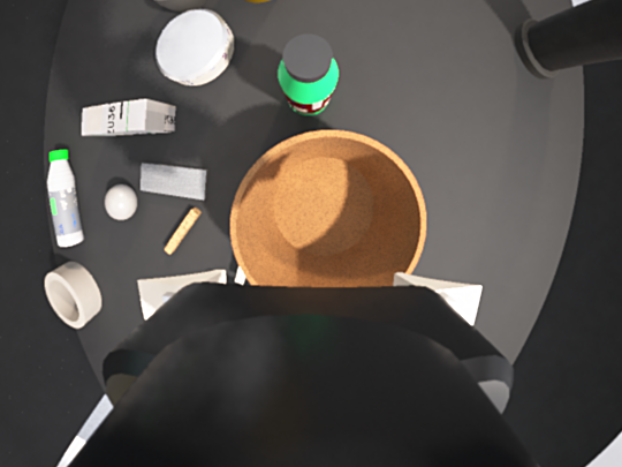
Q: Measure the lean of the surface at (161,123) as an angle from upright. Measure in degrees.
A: 0
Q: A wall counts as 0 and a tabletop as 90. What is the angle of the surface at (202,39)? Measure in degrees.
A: 90
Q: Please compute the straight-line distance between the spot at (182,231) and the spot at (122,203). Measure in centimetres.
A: 8
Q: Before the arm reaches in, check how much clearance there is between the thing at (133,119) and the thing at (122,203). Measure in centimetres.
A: 6
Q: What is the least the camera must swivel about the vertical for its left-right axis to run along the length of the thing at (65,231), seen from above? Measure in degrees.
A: 90
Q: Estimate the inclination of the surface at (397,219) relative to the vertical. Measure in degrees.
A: 11
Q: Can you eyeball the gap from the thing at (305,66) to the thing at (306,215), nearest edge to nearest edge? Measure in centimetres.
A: 2
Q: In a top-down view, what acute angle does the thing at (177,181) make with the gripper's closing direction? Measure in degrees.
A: 8
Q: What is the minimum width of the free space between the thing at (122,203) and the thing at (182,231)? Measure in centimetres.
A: 6
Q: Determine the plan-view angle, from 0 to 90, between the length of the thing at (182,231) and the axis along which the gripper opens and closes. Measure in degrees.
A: 49
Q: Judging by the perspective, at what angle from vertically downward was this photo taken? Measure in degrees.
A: 18
